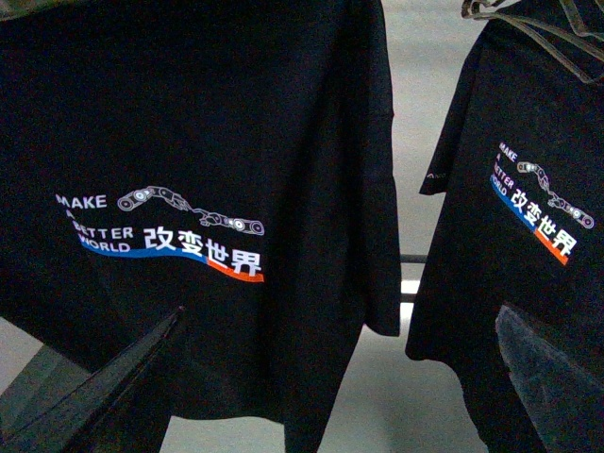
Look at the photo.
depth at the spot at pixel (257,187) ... 28.8 centimeters
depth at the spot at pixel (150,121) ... 27.9 centimeters
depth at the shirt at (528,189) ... 55.0 centimeters
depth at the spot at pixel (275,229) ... 31.3 centimeters
